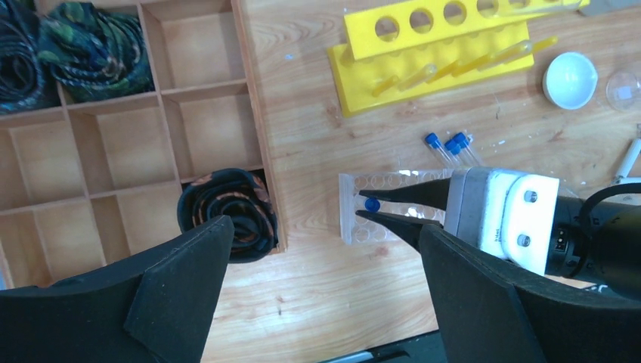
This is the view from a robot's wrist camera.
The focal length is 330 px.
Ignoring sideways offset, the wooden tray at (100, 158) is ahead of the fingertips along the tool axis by 148 mm.
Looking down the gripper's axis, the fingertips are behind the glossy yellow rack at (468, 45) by 278 mm.
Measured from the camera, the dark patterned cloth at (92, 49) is 274 mm away.
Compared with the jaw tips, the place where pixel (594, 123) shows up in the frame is higher.
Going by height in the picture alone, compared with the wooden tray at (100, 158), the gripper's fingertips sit lower.
